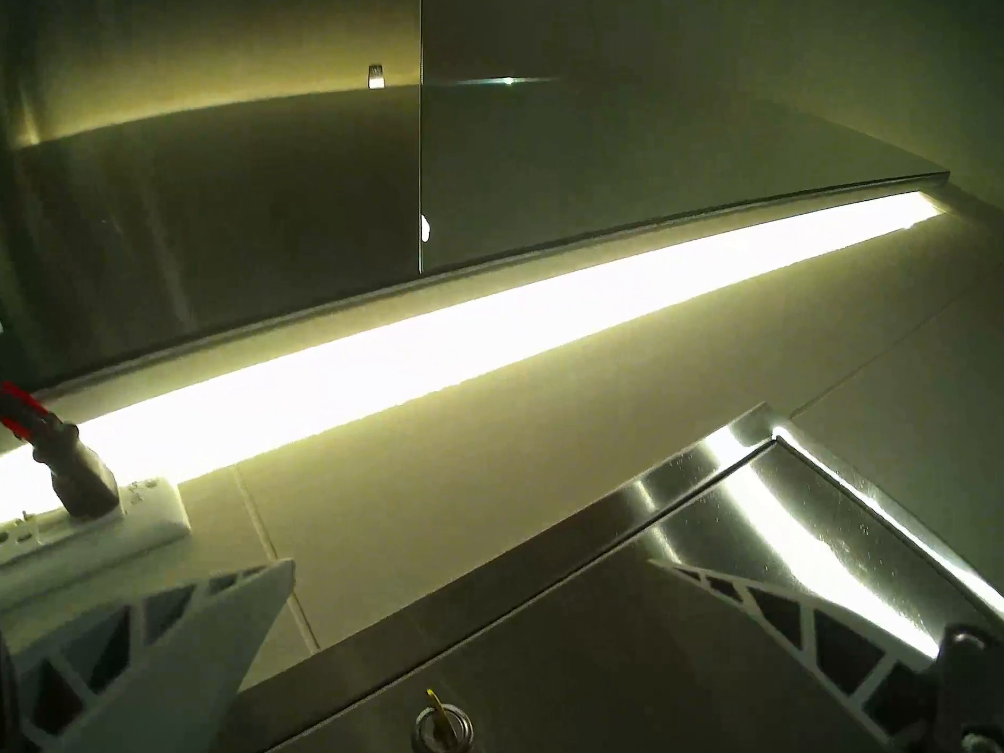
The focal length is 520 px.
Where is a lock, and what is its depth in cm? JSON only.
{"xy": [441, 736], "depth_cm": 17.8}
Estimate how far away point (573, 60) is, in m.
1.405
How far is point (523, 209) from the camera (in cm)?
39.6
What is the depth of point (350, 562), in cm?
23.5
